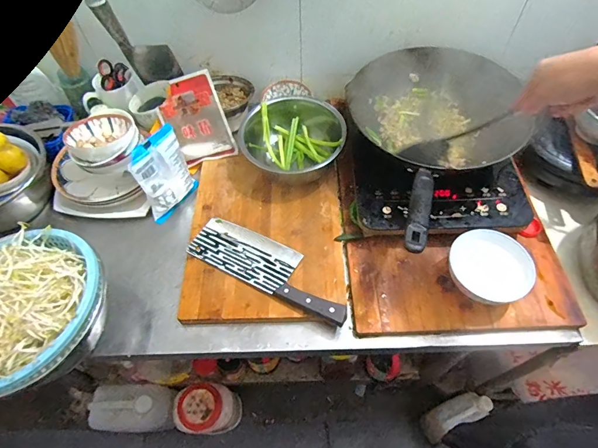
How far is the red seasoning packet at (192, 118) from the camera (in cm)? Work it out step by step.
Opposite edges: (179, 77), (210, 159)
Physical size ≈ 17.9 cm
Apparent size = √((210 - 179)² + (159 - 77)²) = 88 px
Focal length ≈ 380 px
Distance from the camera = focal length · physical size / apparent size = 380 · 17.9 / 88 = 77.3 cm
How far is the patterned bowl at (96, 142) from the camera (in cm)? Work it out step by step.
Opposite edges: (63, 135), (135, 135)
Physical size ≈ 13.1 cm
Apparent size = 135 - 63 = 72 px
Distance from the camera = focal length · physical size / apparent size = 380 · 13.1 / 72 = 69.1 cm
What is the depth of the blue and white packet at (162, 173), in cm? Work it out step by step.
Opposite edges: (139, 143), (173, 211)
Physical size ≈ 14.5 cm
Apparent size = √((173 - 139)² + (211 - 143)²) = 76 px
Distance from the camera = focal length · physical size / apparent size = 380 · 14.5 / 76 = 72.5 cm
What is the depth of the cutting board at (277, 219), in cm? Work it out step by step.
Opposite edges: (183, 270), (346, 270)
Physical size ≈ 30.1 cm
Apparent size = 346 - 183 = 163 px
Distance from the camera = focal length · physical size / apparent size = 380 · 30.1 / 163 = 70.2 cm
